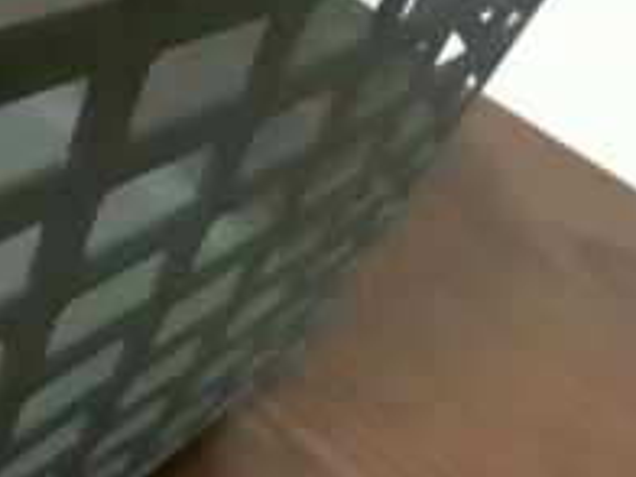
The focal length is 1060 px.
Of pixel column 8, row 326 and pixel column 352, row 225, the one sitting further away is pixel column 352, row 225.
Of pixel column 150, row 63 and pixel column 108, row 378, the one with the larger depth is pixel column 108, row 378.
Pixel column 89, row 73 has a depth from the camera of 120mm.
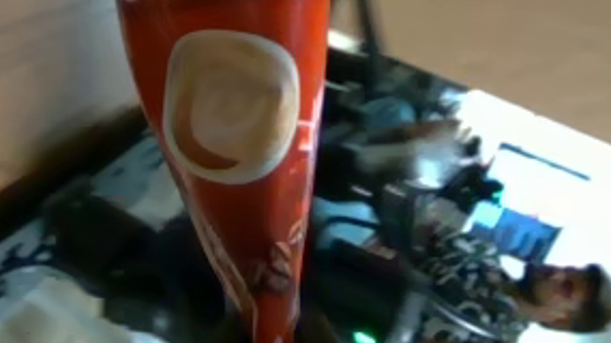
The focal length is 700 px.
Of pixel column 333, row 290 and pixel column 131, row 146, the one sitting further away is pixel column 131, row 146.
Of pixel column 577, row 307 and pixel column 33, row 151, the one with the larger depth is pixel column 577, row 307.
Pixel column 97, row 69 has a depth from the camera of 536mm.
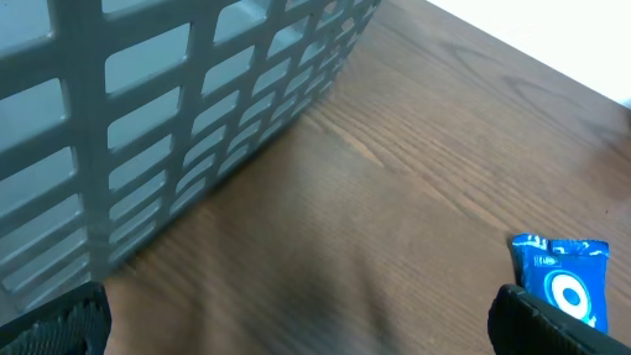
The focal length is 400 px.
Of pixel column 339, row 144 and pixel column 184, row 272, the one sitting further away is pixel column 339, row 144.
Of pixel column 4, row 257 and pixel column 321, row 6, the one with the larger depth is pixel column 321, row 6.
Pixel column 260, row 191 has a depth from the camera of 280mm.
